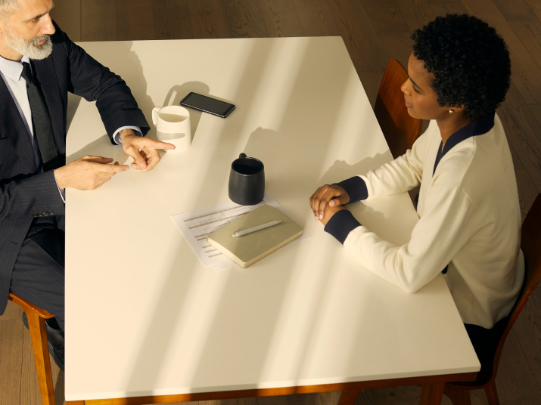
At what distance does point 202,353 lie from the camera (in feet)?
4.17

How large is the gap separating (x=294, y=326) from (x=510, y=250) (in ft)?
2.02

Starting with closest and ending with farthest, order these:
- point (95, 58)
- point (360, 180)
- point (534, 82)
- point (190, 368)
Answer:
point (190, 368) → point (360, 180) → point (95, 58) → point (534, 82)

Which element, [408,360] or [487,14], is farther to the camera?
[487,14]

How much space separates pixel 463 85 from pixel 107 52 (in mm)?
1269

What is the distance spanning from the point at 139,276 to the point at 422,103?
0.83m

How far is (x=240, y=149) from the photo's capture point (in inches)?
70.7

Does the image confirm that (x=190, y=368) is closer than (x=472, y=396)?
Yes

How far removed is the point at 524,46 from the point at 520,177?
4.22 feet

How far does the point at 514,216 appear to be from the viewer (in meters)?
1.55

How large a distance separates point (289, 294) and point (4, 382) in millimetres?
1239

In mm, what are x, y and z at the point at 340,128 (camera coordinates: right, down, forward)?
(220, -231, 1910)

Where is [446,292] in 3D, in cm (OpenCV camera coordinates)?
(42, 21, 146)

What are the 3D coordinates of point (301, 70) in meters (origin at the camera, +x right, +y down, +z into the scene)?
(0.11, -0.46, 2.12)

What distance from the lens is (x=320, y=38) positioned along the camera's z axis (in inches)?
90.3

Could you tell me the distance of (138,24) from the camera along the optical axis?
378cm

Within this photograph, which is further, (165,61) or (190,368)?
(165,61)

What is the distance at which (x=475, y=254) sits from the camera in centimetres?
158

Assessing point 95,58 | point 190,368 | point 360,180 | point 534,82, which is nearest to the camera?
point 190,368

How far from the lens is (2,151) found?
68.1 inches

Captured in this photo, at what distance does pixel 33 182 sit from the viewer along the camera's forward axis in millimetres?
1673

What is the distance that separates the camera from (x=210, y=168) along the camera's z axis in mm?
1724

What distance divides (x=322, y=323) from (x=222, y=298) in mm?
233
